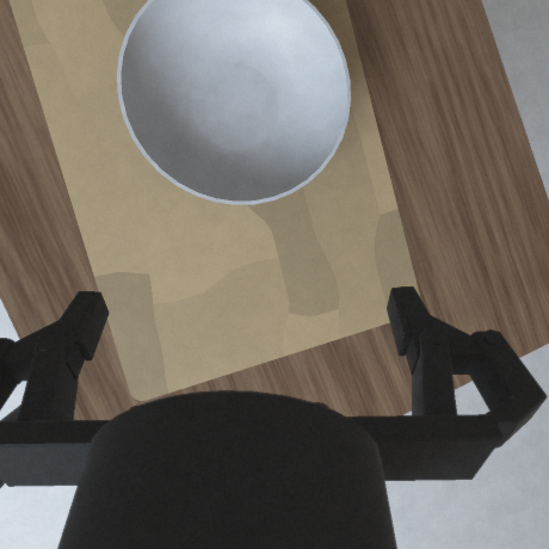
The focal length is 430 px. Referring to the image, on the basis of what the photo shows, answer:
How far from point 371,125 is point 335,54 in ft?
0.258

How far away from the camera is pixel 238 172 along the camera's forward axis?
0.387 m

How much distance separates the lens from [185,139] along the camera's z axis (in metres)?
0.382

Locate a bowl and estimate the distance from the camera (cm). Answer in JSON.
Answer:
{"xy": [233, 86], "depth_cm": 39.0}

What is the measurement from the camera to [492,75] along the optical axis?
1.427 ft

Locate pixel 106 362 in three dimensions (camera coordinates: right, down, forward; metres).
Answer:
(-0.148, 0.078, 0.386)

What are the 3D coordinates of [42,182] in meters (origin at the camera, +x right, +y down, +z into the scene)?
(-0.198, -0.079, 0.373)

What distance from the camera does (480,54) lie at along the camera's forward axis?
432mm

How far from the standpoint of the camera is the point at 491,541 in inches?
58.12

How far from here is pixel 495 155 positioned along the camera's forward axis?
1.438ft

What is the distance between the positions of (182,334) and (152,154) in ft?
0.518

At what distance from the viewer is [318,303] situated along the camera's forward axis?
16.25 inches

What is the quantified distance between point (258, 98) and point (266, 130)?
3.0 centimetres

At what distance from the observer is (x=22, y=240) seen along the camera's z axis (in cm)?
37.2

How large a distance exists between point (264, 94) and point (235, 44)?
0.161 feet
